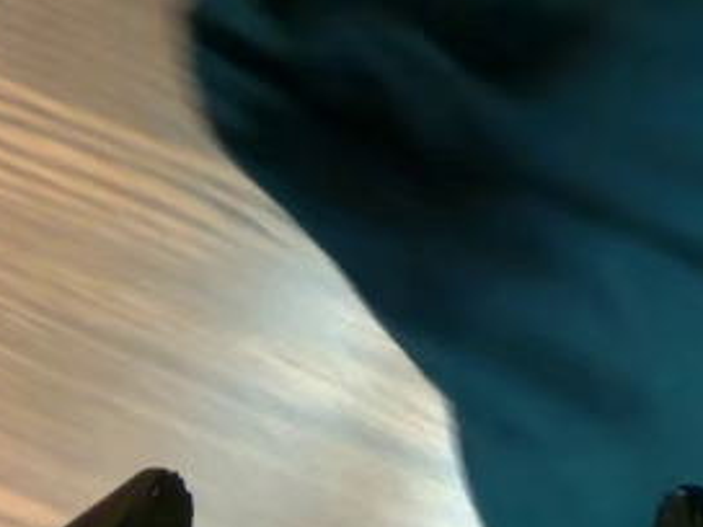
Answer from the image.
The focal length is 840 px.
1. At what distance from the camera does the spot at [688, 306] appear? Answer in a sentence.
I'd say 22.6 centimeters.
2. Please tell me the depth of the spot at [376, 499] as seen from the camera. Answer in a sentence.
It's about 28.7 centimeters away.
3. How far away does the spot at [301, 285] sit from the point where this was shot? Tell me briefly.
About 25.4 centimeters.
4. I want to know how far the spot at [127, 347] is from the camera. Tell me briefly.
Somewhere near 28.2 centimeters.
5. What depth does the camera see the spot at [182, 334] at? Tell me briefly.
Roughly 27.4 centimeters from the viewpoint.
